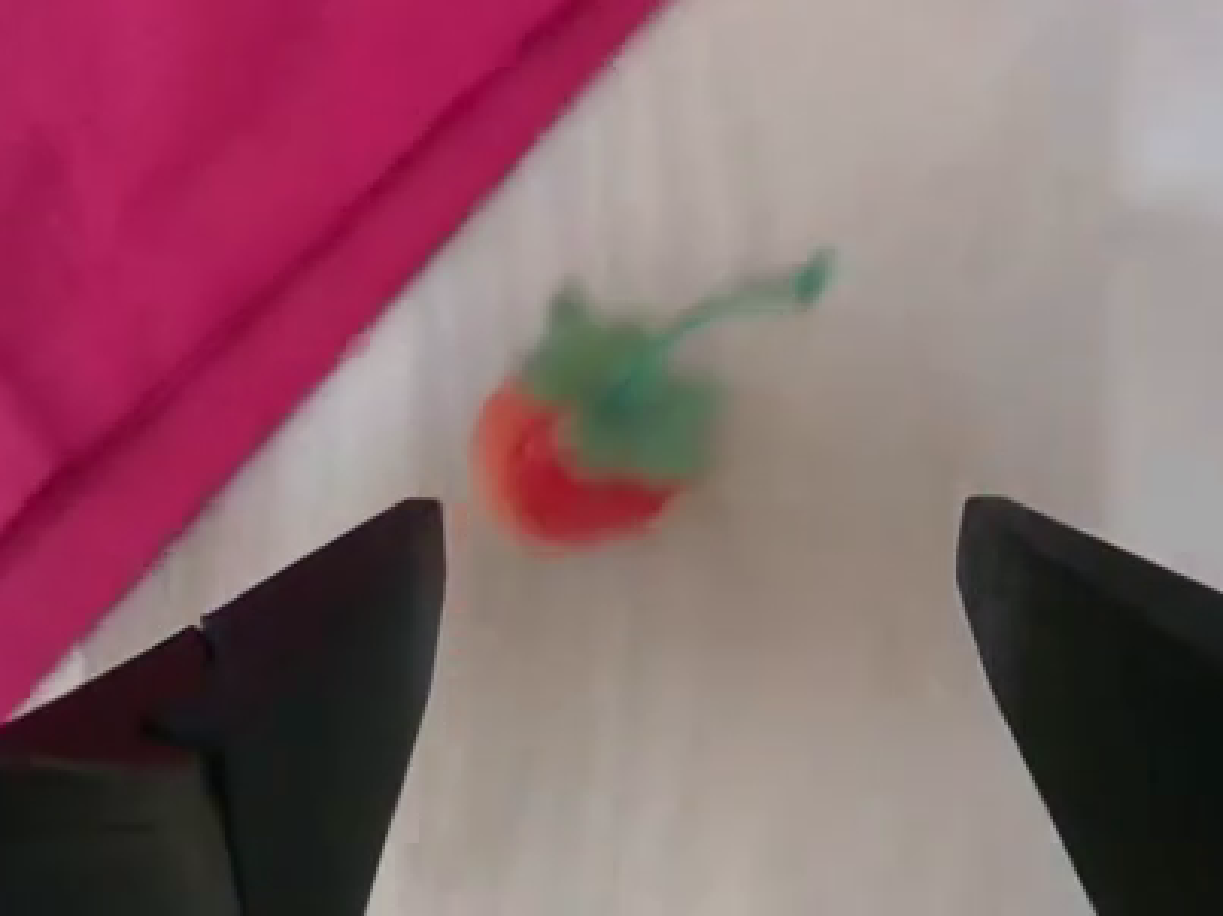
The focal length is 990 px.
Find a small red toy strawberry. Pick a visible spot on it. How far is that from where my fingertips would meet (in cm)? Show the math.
Where the fingertips would meet: at (711, 552), depth ~ 11.0 cm
Small red toy strawberry: at (596, 426), depth ~ 13.3 cm
Forward = object depth - fingertip depth = 13.3 - 11.0 = 2.3 cm
Right of the fingertips ~ -1.3 cm
Down from the fingertips ~ -1.3 cm
Straight-line distance = sqrt(forward**2 + right**2 + down**2) = sqrt(2.3**2 + (-1.3)**2 + (-1.3)**2) = 2.9 cm
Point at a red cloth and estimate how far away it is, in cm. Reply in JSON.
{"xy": [98, 83], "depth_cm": 13.2}
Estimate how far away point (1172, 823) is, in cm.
7.2
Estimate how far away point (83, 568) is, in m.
0.133
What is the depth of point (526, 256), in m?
0.133
